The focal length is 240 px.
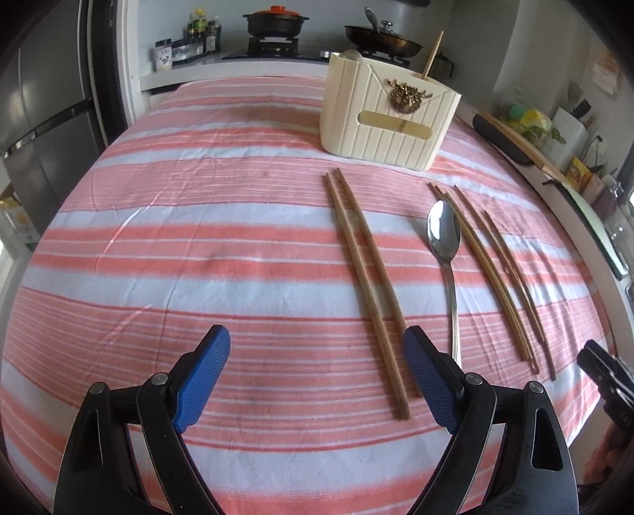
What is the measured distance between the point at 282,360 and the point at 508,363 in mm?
180

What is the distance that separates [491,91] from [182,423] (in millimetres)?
1172

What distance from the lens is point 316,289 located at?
0.16 m

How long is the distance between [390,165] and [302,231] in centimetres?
17.0

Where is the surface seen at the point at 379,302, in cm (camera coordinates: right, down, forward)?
(4.5, 2.8, 16.5)

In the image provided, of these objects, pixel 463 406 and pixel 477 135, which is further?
pixel 477 135

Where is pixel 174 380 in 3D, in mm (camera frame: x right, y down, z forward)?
(-49, 41, 67)

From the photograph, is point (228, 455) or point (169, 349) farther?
point (169, 349)

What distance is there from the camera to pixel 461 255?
207 millimetres

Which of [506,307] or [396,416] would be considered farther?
[506,307]

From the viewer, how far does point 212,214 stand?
193 mm

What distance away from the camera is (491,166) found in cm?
37.8

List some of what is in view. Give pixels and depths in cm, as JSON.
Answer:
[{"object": "metal spoon", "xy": [445, 238], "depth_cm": 20.1}, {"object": "cream utensil holder", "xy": [386, 119], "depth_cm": 23.6}]

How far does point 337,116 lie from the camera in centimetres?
24.1

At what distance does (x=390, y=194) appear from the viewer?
0.796ft

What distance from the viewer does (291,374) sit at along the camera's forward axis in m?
0.13

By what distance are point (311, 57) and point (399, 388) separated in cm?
87.7

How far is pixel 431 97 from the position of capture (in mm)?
206
